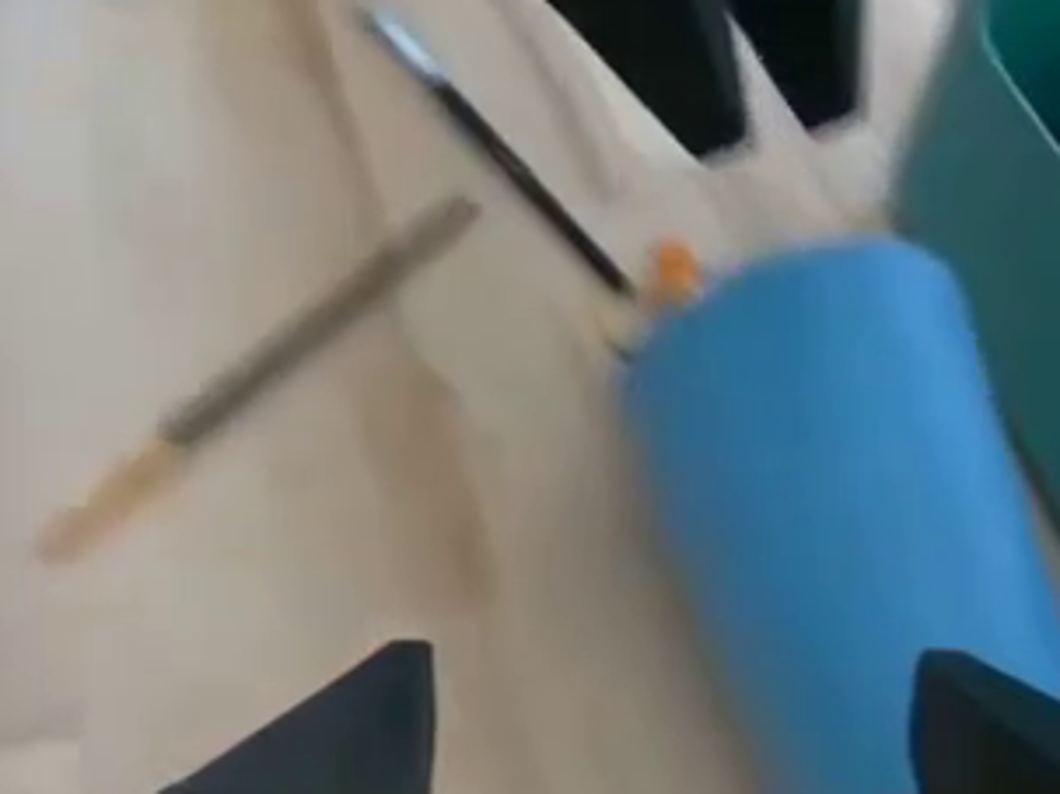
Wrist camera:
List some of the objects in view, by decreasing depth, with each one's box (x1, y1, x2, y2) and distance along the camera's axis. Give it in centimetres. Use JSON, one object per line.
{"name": "black paintbrush", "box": [357, 0, 633, 297], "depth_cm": 39.4}
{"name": "wooden paintbrush", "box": [35, 196, 479, 563], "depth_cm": 26.1}

